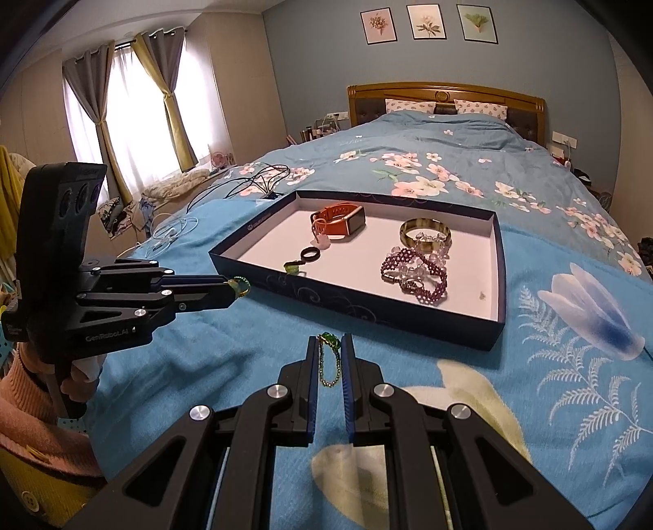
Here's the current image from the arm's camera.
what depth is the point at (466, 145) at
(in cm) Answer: Depth: 107.5 cm.
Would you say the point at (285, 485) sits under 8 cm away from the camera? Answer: No.
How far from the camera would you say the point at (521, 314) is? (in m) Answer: It's roughly 0.170 m from the lens.
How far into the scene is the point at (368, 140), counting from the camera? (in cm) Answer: I'd estimate 98.5 cm.
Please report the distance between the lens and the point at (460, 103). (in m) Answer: About 1.377 m from the camera.
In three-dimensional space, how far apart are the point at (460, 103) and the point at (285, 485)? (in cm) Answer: Around 224.7 cm, point to point.
